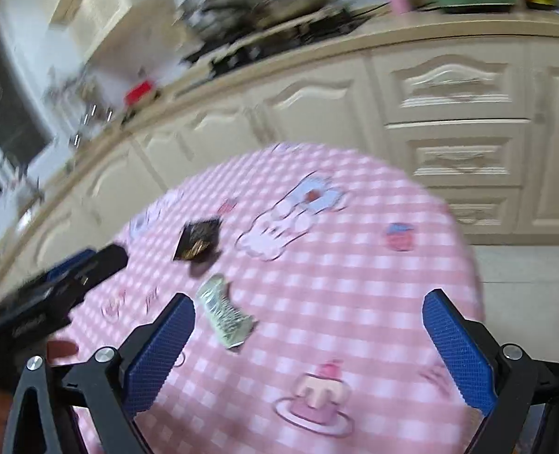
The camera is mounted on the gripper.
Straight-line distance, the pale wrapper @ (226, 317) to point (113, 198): 1287 millimetres.
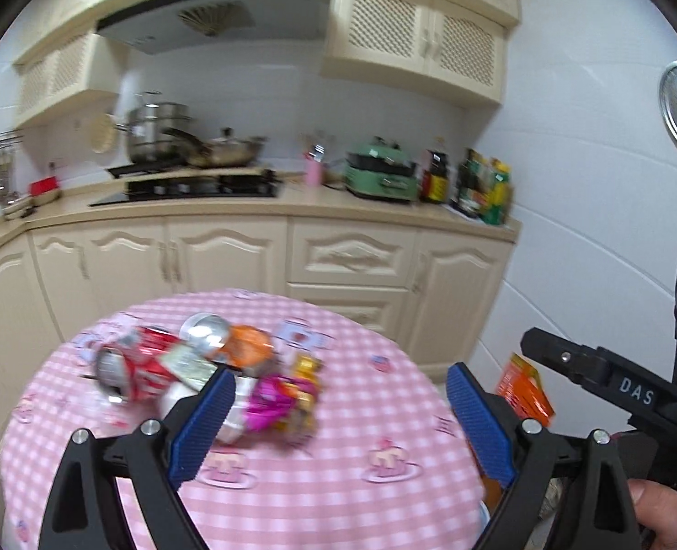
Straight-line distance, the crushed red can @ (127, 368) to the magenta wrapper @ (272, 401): 128 millimetres.
